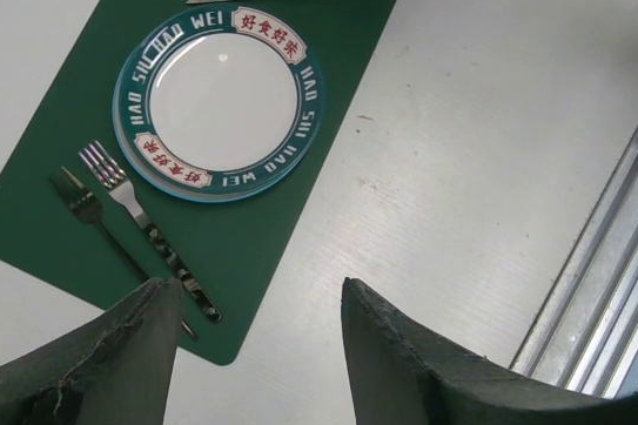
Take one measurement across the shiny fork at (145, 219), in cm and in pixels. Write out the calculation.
Physical span ≈ 22.4 cm
Endpoints: (87, 146), (221, 315)
Span in pixels = sqrt((221 - 87)^2 + (315 - 146)^2) = 216 px
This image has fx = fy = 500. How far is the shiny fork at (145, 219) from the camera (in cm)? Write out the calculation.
Distance from the camera = focal length * physical span / span in pixels = 500 * 22.4 / 216 = 51.9 cm
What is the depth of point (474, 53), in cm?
50.7
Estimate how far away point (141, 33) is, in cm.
53.1
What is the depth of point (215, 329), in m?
0.479
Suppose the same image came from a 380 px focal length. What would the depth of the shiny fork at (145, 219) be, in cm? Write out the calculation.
Distance from the camera = focal length * physical span / span in pixels = 380 * 22.4 / 216 = 39.4 cm
